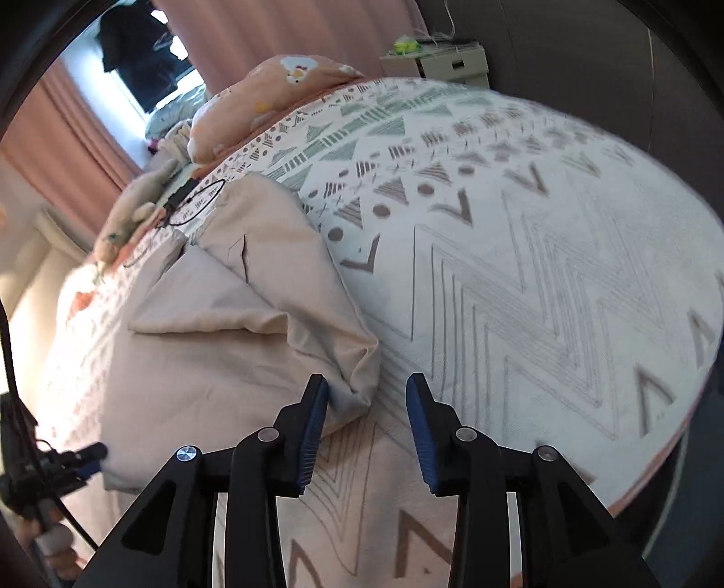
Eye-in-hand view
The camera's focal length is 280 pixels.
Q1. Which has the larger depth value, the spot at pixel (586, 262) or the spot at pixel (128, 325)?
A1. spot at pixel (128, 325)

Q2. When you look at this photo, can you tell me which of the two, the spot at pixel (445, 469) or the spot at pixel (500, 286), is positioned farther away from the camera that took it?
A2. spot at pixel (500, 286)

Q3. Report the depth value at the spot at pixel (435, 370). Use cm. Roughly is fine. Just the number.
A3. 15

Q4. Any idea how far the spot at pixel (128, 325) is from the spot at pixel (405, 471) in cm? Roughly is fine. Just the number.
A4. 33

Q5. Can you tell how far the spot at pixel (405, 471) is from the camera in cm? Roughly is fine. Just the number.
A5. 13

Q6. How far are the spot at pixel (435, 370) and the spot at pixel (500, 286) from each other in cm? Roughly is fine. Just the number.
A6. 7

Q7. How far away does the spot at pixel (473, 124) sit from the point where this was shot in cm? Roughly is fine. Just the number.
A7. 29

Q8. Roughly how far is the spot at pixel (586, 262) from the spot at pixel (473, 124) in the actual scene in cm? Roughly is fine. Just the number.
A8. 25

